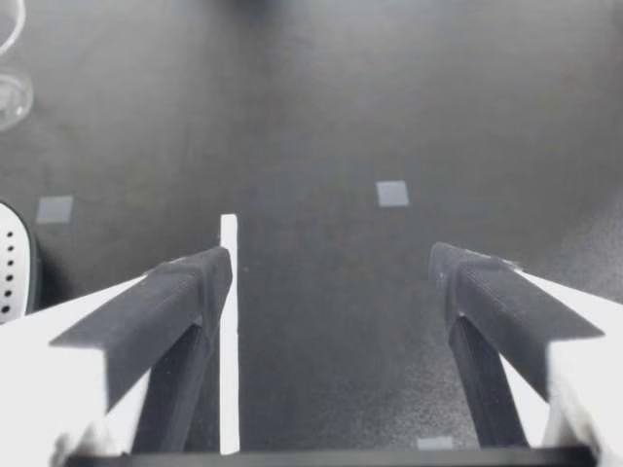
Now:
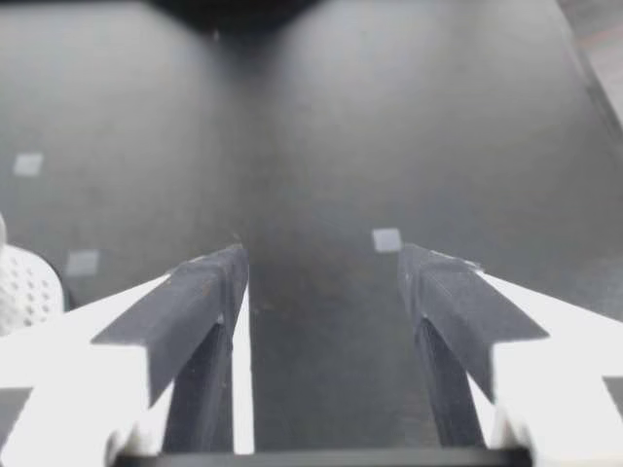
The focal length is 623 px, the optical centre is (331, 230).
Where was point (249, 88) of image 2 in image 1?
[244, 18]
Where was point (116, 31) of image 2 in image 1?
out of view
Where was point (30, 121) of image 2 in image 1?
out of view
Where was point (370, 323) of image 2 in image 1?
[371, 286]
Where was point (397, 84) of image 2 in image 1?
[409, 19]
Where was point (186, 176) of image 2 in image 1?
[172, 116]
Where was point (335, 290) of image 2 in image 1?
[334, 248]
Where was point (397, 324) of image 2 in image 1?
[401, 288]
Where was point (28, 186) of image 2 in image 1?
out of view
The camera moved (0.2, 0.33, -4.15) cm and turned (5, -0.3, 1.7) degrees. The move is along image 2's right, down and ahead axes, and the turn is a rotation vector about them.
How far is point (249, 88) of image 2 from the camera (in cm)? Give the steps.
Same point in image 1: (244, 18)
Lens distortion: small
Without the rotation = (244, 18) rotated by (-5, 0.3, -1.7) degrees = (244, 80)
Shift in y = 80 − 88 = -8 px, too small to triangulate
Depth by eye ≈ 52.1 cm
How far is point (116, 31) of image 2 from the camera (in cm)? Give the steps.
Same point in image 1: out of view, so can't triangulate
Depth by eye ≈ 56.1 cm
